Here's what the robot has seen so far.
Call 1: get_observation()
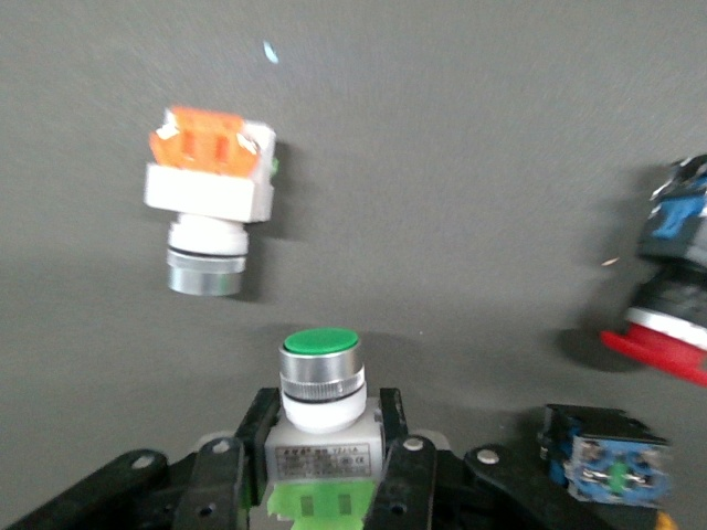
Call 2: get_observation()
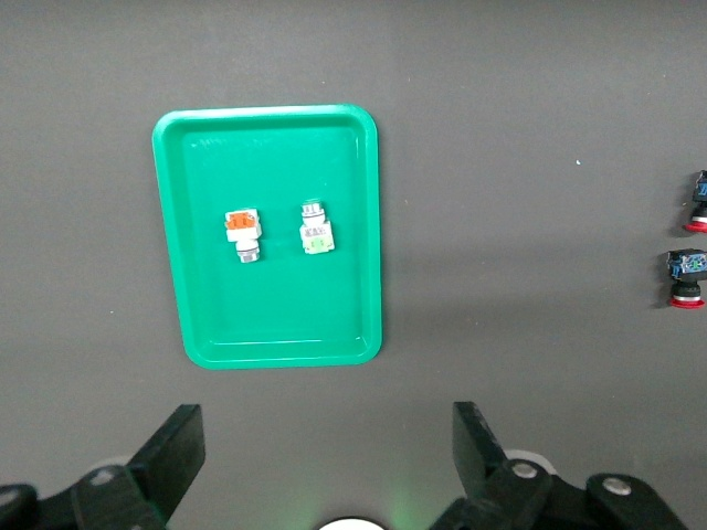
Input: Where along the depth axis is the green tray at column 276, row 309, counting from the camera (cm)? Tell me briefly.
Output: Somewhere near 58.6cm.
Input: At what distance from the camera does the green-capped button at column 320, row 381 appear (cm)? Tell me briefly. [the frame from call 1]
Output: Close to 12.8cm.
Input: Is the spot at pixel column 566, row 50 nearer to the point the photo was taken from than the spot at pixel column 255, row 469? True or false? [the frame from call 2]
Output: True
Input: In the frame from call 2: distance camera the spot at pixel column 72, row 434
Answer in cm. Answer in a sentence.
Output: It's about 63.5cm away.
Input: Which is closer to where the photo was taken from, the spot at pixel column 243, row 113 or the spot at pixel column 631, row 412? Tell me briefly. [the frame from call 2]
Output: The spot at pixel column 243, row 113, I think.
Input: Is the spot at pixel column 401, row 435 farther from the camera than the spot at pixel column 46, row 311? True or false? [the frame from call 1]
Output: False
